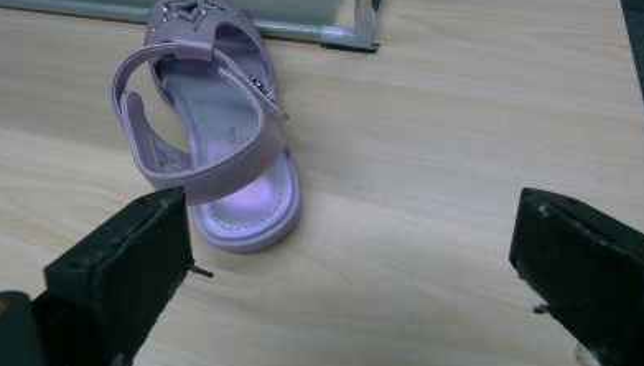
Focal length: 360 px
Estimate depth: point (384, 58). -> about 0.237 m
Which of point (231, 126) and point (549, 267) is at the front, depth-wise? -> point (549, 267)
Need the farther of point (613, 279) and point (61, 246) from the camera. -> point (61, 246)
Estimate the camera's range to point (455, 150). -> about 0.197 m
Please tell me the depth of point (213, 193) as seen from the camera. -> about 0.140 m
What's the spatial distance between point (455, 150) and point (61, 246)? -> about 0.214 m
